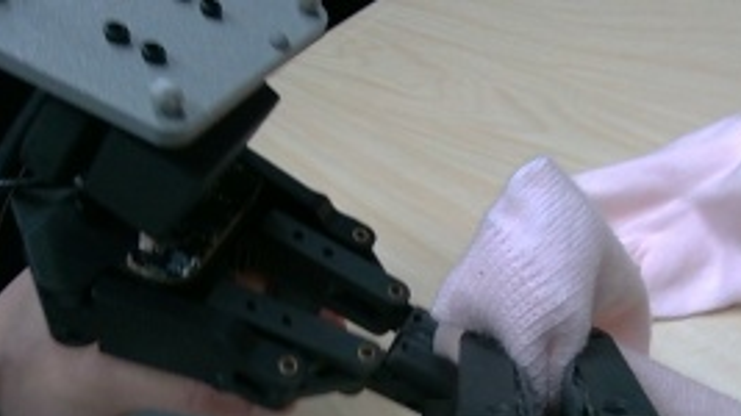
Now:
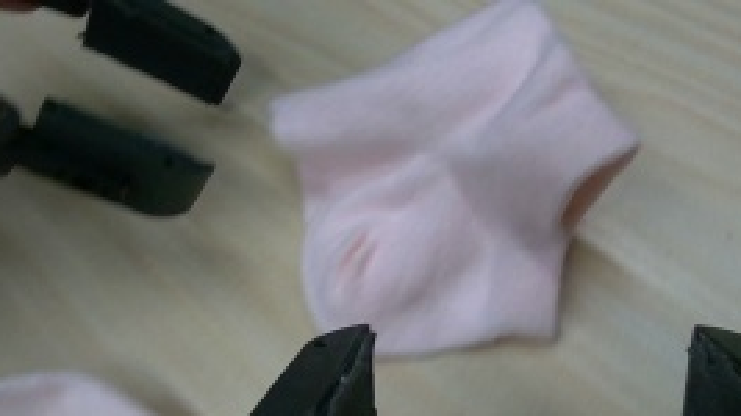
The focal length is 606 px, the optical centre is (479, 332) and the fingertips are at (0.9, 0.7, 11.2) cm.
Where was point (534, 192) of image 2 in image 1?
out of view
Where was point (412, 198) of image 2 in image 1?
[668, 225]
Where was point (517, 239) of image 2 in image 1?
[740, 246]
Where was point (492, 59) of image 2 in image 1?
[728, 143]
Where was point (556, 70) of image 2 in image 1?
out of view
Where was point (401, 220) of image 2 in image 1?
[660, 238]
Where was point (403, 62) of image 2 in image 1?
[667, 149]
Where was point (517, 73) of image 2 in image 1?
out of view
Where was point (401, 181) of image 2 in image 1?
[661, 216]
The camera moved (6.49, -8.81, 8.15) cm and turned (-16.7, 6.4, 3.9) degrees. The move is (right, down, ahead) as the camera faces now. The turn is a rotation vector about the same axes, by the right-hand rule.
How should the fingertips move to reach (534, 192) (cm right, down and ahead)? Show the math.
Match in image 1: out of view, so can't triangulate
Estimated depth ≈ 13.9 cm
Right of the camera = (x - centre x) × depth / focal length = (534 - 479) × 13.9 / 606 = 1.3 cm
Down from the camera = (y - centre y) × depth / focal length = (192 - 332) × 13.9 / 606 = -3.2 cm
From the fingertips = (right, down, depth) - fingertips = (1.3, -3.2, 13.9) - (0.9, 0.7, 11.2) = (0.4, -3.9, 2.7) cm
Between the fingers? no
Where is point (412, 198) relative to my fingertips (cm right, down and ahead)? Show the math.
Match in image 1: (668, 225)
Lens distortion: small
With the camera's turn undone = (668, 225) rotated by (16.7, -6.4, -3.9) degrees = (596, 21)
Shift in x = 596 - 412 = 184 px
Pixels from centre = 596 - 479 = 117 px
Depth = (focal length × move right - pixels from centre × move ahead) / shift = (606 × 6.49 - 117 × 8.15) / 184 = (3932.94 - 953.55) / 184 = 2979.39 / 184 = 16.2 cm
Right of the camera = (x - centre x) × depth / focal length = (412 - 479) × 16.2 / 606 = -1.8 cm
Down from the camera = (y - centre y) × depth / focal length = (198 - 332) × 16.2 / 606 = -3.6 cm
From the fingertips = (right, down, depth) - fingertips = (-1.8, -3.6, 16.2) - (0.9, 0.7, 11.2) = (-2.7, -4.3, 5.0) cm
Between the fingers? no
